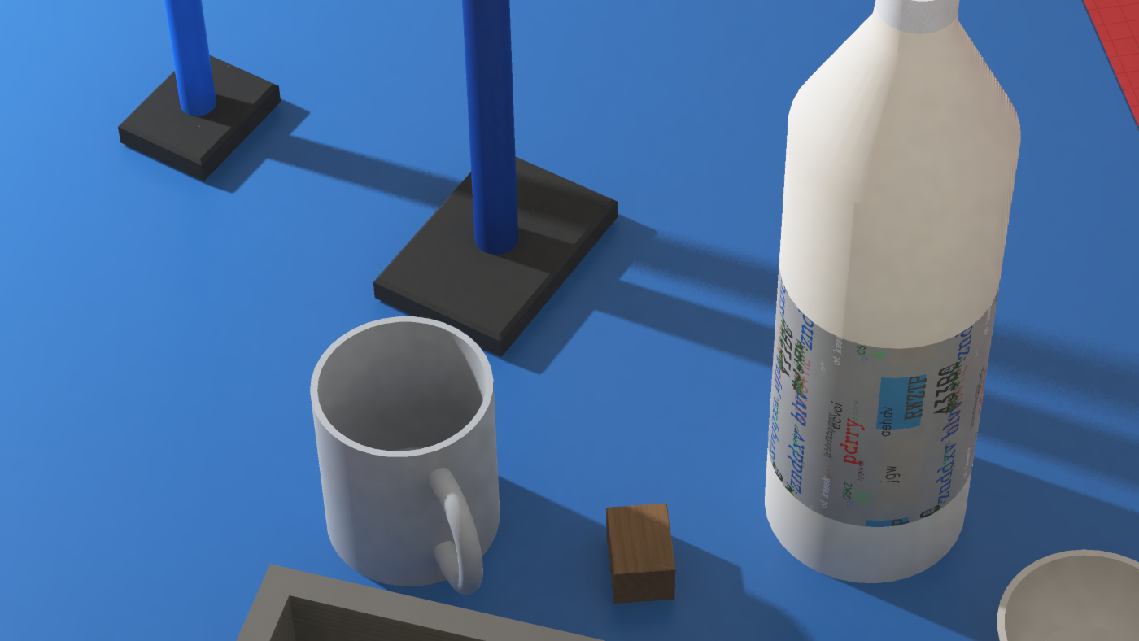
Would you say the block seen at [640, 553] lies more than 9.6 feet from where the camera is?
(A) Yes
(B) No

(B)

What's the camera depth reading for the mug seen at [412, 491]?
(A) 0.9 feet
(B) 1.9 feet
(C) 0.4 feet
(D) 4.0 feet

(D)

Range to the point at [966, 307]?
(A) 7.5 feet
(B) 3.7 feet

(B)

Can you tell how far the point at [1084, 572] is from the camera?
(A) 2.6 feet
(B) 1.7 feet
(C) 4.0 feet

(C)

